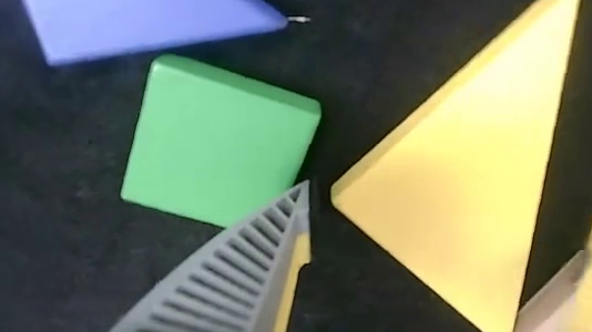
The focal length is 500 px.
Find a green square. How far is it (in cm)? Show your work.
Pixel: (224, 137)
Endpoints: (137, 123), (297, 171)
Size in the image = √((297 − 137)² + (171 − 123)²) = 167 px
Physical size ≈ 3.6 cm
Distance from the camera = focal length × physical size ÷ size in the image = 500 × 3.6 ÷ 167 = 10.8 cm
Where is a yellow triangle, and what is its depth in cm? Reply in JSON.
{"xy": [446, 193], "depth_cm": 12.2}
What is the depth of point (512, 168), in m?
0.121
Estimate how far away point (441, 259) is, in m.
0.128
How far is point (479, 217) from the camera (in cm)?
12.5
